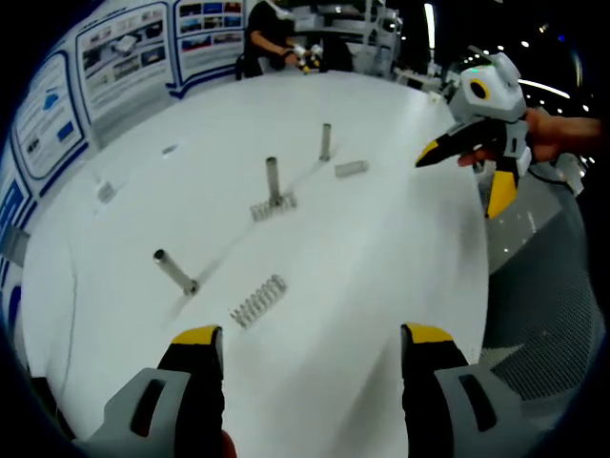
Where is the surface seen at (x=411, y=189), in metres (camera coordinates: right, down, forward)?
(0.148, -0.064, 0.260)

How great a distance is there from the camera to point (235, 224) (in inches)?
8.28

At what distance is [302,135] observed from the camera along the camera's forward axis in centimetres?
35.1

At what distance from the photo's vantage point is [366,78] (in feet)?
3.508

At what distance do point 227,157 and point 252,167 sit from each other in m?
0.061

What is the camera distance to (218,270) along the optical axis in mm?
176

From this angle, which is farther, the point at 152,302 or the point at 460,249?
the point at 460,249

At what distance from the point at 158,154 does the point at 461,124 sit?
560mm

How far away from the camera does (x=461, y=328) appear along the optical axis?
5.46 inches

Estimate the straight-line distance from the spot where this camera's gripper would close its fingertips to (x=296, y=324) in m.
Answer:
0.038

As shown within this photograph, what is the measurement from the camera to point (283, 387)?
0.383ft

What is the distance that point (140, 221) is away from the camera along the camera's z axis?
0.688 ft

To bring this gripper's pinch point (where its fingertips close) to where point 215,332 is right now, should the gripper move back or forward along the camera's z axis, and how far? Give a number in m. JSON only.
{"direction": "back", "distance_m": 0.028}

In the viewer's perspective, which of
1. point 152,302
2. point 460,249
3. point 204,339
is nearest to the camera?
point 204,339

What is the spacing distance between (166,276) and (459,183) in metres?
0.460

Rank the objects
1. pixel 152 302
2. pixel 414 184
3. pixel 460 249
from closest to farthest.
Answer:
pixel 152 302, pixel 460 249, pixel 414 184

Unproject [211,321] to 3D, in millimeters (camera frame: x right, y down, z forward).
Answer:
(-82, 74, 146)

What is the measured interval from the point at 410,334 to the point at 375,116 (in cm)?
53.4

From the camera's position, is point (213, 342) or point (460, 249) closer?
point (213, 342)

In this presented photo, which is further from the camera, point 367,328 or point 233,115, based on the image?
point 233,115

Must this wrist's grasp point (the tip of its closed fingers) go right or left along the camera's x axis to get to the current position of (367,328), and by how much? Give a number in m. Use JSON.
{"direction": "right", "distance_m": 0.045}

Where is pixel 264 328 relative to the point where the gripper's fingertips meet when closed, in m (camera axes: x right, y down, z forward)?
(-0.038, 0.017, 0.030)

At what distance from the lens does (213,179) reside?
0.261m

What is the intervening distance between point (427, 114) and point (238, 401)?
3.009ft

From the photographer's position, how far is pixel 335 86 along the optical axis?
0.728 meters

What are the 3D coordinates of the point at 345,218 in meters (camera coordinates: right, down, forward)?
(0.041, -0.016, 0.220)

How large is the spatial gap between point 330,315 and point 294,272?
5.0 centimetres
